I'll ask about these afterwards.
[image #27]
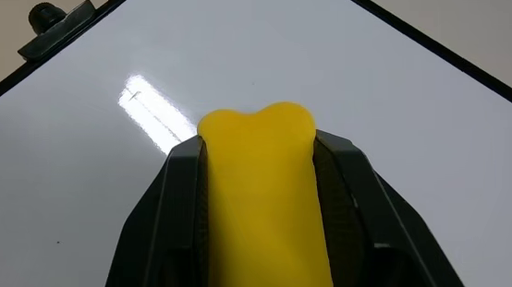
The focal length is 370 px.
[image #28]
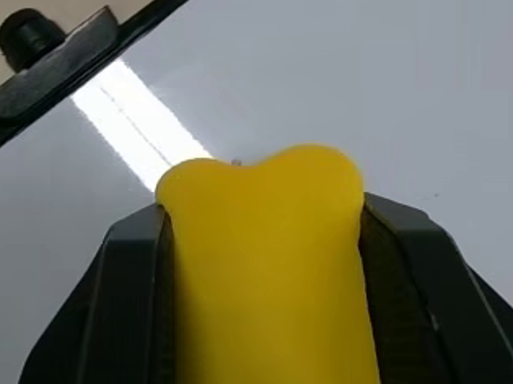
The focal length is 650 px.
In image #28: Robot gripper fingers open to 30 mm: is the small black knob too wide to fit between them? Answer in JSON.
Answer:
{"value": false}
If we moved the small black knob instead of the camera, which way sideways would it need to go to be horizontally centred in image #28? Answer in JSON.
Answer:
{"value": "right"}
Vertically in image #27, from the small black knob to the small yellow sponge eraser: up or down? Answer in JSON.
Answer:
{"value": "down"}
